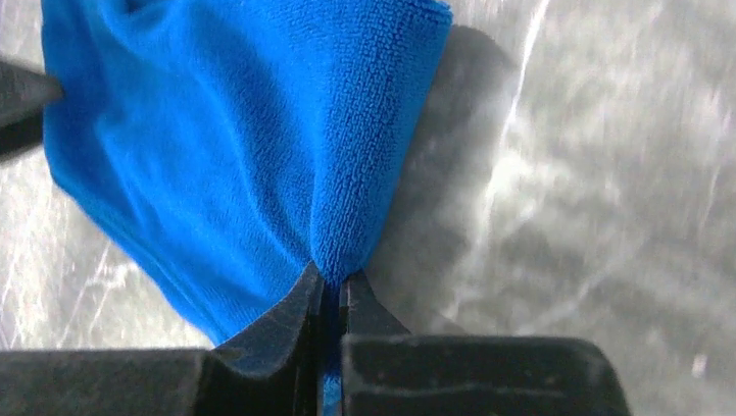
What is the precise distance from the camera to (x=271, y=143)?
0.168 metres

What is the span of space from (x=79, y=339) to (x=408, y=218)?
0.329m

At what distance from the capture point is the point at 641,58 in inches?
4.04

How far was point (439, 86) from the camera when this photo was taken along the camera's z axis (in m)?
0.136

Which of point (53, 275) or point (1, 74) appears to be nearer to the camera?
point (1, 74)

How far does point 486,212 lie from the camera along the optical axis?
127 mm

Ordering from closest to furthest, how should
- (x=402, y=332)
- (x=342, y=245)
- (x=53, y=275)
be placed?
(x=402, y=332), (x=342, y=245), (x=53, y=275)

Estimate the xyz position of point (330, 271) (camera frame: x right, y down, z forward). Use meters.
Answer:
(-0.011, 0.019, 0.128)

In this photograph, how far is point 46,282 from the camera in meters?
0.391

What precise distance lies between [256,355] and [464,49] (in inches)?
4.02

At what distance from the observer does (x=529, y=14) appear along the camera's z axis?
0.118 meters

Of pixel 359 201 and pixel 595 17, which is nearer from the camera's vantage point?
pixel 595 17

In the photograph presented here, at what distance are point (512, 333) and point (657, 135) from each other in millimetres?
63

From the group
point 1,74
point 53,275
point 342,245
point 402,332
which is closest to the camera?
point 402,332

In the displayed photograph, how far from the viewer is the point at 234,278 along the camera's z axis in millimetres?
186

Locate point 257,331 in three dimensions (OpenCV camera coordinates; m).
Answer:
(-0.021, 0.024, 0.084)

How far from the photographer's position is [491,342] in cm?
3.5

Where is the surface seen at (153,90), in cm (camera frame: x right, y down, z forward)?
(-10.8, -5.9, 22.1)

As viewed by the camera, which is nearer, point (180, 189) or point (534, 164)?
point (534, 164)

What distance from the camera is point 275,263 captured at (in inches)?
6.72

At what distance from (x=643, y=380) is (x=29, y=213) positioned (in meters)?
0.508

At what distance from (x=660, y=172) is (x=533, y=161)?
0.029 metres

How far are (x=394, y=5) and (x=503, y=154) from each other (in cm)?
5.1
